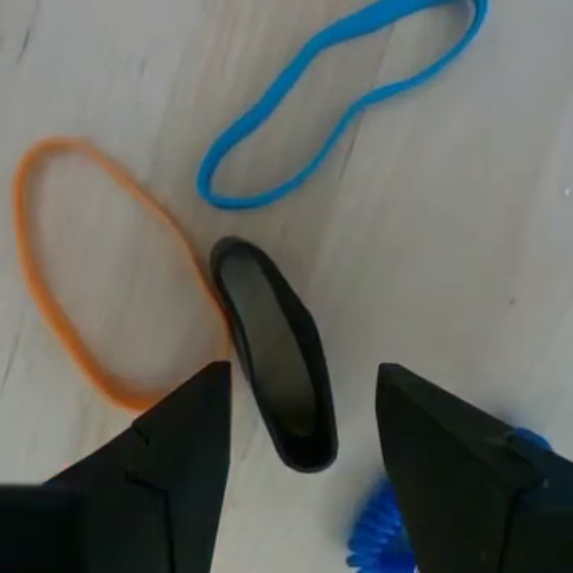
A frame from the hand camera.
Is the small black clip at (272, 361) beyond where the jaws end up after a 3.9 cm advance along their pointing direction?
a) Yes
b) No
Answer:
b)
